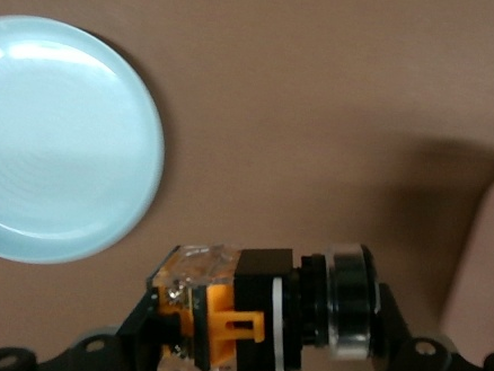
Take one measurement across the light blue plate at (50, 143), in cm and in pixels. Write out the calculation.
Real size ≈ 18.4 cm
Edge pixels: (48, 19), (48, 262)
Size in the image = 262 − 19 = 243 px
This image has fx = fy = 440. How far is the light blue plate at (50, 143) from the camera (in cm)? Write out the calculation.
Distance from the camera = focal length × real size / size in the image = 440 × 18.4 / 243 = 33.3 cm
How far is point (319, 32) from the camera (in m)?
0.351
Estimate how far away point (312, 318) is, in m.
0.128
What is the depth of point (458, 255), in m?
0.393
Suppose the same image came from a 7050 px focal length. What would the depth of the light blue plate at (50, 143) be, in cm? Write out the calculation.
Distance from the camera = focal length × real size / size in the image = 7050 × 18.4 / 243 = 533.8 cm
